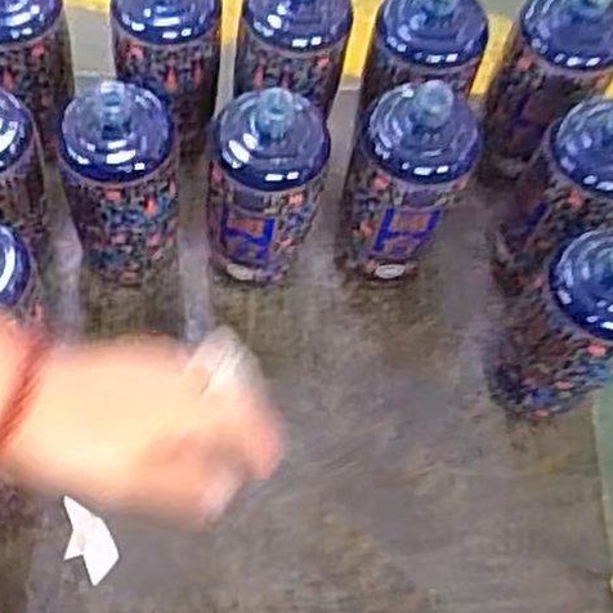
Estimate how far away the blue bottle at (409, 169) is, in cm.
70.5
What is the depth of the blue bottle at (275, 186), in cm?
69.4
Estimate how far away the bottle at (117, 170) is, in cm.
69.9
